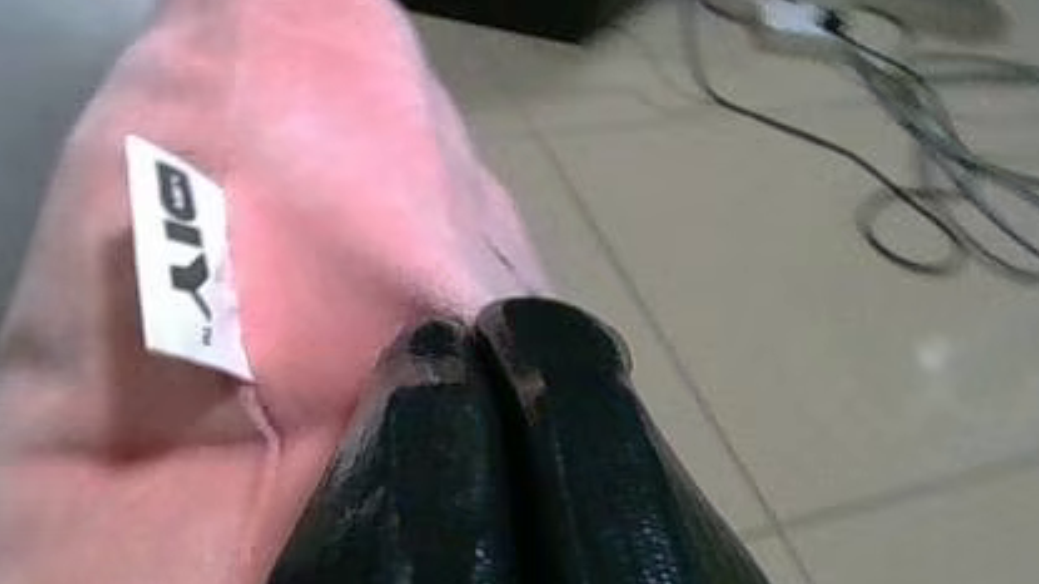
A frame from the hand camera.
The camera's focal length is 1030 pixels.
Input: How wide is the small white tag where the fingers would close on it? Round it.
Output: 1 cm
